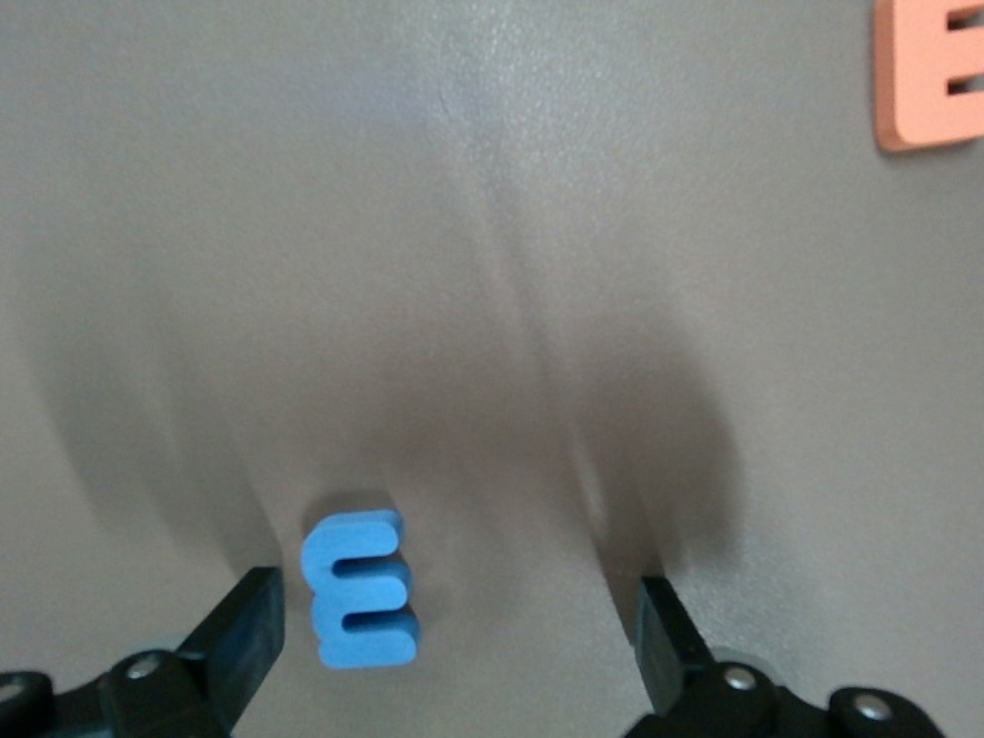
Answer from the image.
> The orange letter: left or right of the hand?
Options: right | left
right
